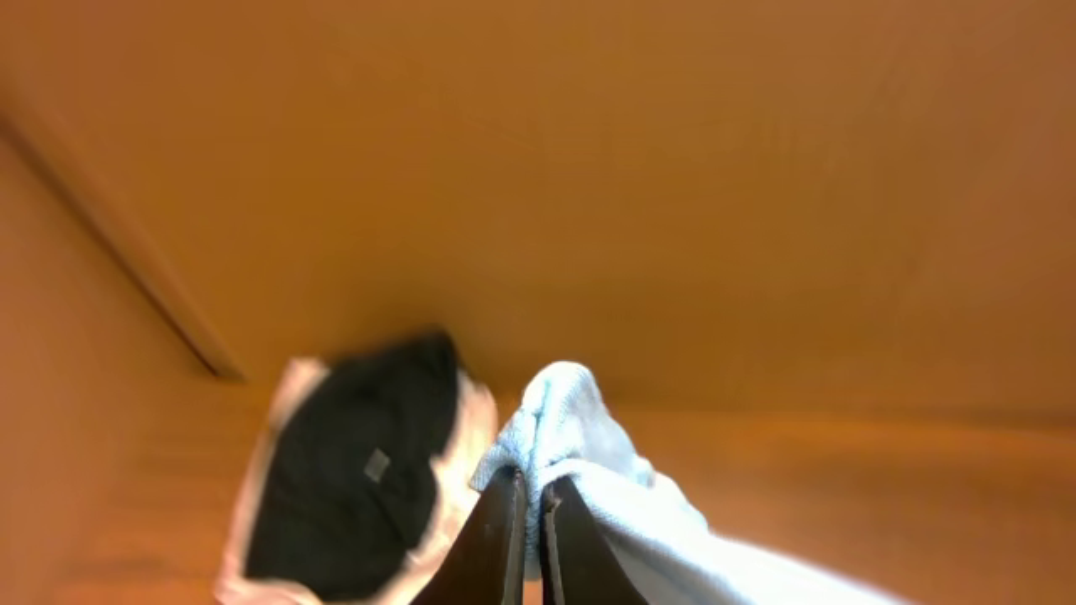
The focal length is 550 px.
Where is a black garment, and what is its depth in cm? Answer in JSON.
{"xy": [345, 511], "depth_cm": 52.6}
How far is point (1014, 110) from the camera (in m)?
0.417
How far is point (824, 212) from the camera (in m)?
0.503
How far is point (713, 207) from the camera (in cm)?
50.6
